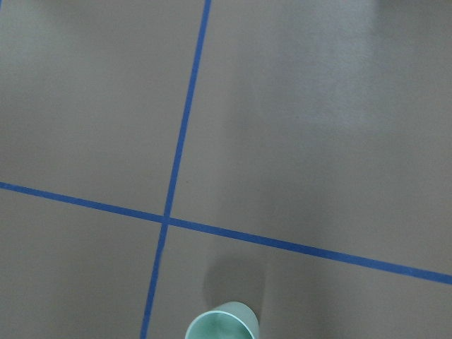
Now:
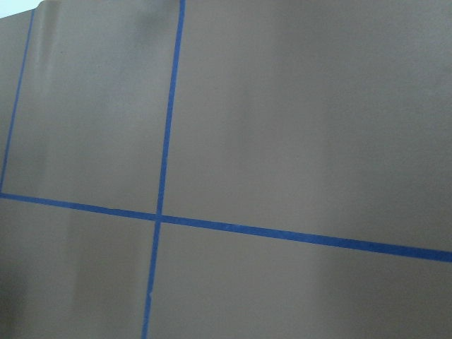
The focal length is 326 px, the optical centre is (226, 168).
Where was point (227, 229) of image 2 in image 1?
[10, 190]
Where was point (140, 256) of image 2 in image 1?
out of view
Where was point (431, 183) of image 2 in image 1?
[140, 167]
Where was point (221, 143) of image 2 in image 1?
[16, 122]
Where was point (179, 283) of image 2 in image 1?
out of view
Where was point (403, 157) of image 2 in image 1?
[129, 148]
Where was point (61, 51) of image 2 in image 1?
out of view
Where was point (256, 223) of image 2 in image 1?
[31, 187]
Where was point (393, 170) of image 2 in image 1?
[121, 156]
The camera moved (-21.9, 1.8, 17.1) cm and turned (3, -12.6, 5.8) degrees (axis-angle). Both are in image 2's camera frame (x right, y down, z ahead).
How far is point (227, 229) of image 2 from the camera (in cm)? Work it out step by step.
Same point in image 1: (10, 190)
Lens distortion: small
Corrected for the turn = (10, 190) rotated by (-3, 12.6, -5.8) degrees = (104, 220)
Parallax in x = 104 - 227 = -123 px
Pixels from centre = 104 - 226 = -122 px
Depth = (focal length × move right - pixels from centre × move ahead) / parallax = (326 × (-21.9) - (-122) × 17.1) / (-123) = (-7139.4 - (-2086.2)) / (-123) = -5053.2 / (-123) = 41.1 cm
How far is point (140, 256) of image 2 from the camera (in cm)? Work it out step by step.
Same point in image 1: out of view, so can't triangulate
Depth ≈ 46.3 cm
